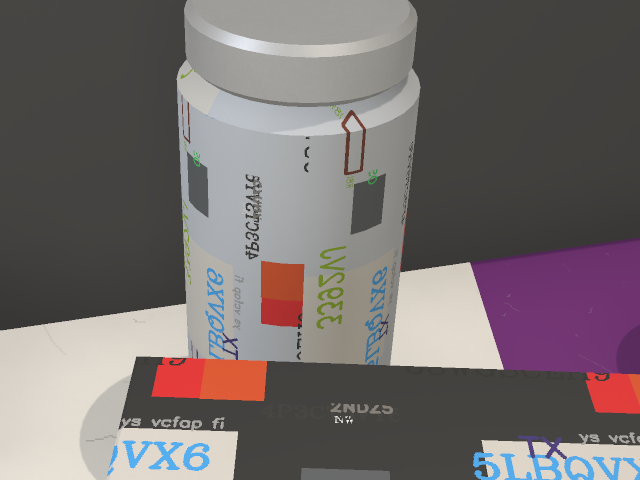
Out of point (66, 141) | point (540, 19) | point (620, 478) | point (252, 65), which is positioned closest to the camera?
point (620, 478)

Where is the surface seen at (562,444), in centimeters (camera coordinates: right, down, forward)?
(4.9, 4.1, 19.9)

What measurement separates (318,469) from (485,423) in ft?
0.122

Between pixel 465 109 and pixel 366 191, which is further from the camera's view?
pixel 465 109

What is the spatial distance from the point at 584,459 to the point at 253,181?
0.315 ft

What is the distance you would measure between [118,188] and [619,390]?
0.176 m

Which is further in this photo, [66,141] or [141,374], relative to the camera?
[66,141]

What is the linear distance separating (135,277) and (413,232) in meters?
0.103

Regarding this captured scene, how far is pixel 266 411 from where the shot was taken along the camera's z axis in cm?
20.4

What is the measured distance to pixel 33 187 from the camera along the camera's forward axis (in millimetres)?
311

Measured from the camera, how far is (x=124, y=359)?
328 mm

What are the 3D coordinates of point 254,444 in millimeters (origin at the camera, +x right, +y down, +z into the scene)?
(-13, 41, 196)

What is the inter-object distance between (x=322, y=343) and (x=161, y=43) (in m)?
0.106

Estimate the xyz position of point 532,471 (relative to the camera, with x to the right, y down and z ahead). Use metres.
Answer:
(0.042, 0.045, 0.193)

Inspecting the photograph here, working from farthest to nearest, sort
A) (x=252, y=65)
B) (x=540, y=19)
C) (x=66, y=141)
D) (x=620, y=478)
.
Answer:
1. (x=540, y=19)
2. (x=66, y=141)
3. (x=252, y=65)
4. (x=620, y=478)

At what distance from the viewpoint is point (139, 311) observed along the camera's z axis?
1.145ft

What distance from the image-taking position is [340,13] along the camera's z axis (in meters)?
0.231

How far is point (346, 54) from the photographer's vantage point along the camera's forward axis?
0.710 feet

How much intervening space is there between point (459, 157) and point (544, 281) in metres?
0.063

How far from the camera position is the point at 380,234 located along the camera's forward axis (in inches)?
9.80

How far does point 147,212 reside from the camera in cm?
32.8

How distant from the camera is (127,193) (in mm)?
322

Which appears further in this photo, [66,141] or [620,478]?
[66,141]
